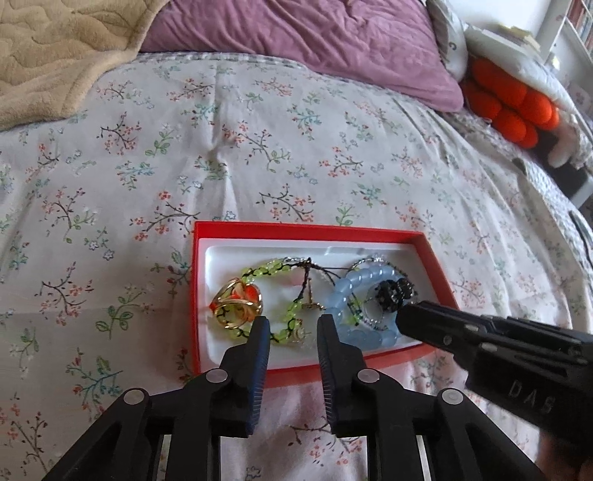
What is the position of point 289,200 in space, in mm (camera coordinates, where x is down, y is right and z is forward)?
(-47, -7, 261)

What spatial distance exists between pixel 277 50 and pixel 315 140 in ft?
0.972

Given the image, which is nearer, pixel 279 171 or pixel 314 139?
pixel 279 171

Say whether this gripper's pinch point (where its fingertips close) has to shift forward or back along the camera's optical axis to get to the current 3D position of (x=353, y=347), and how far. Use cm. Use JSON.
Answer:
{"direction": "back", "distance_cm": 3.7}

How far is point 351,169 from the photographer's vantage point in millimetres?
319

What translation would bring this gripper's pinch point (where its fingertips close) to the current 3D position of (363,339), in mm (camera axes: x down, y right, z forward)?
(21, 41, 28)

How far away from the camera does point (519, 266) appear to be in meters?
0.310

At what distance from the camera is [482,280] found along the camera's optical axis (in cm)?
27.2

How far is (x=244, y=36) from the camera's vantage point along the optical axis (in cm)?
40.5

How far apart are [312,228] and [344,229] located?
0.025m

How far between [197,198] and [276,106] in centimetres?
16.9

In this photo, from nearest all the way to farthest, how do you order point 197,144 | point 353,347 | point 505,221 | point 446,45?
point 353,347, point 197,144, point 505,221, point 446,45

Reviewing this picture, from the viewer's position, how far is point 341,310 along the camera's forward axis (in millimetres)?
168

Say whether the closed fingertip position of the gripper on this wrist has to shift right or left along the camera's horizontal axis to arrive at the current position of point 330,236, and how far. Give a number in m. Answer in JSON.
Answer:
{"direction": "right", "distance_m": 0.023}

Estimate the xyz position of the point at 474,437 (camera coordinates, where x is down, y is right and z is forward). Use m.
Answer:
(0.051, 0.048, 0.048)

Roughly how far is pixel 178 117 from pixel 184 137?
2.9 centimetres

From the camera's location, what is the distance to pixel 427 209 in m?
0.314

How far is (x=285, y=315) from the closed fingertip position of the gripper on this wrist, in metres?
0.028

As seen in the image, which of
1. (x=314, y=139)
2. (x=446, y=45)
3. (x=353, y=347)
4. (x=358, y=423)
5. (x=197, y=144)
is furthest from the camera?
(x=446, y=45)

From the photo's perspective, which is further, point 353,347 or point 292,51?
point 292,51

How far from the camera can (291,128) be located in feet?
1.015

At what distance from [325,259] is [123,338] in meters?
0.149

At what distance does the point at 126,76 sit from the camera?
0.905 ft

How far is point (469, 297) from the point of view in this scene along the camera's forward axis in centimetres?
25.2

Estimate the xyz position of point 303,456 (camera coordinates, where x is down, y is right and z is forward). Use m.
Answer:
(0.133, 0.004, 0.137)

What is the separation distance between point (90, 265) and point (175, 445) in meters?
0.178

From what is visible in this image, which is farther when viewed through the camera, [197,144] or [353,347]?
[197,144]
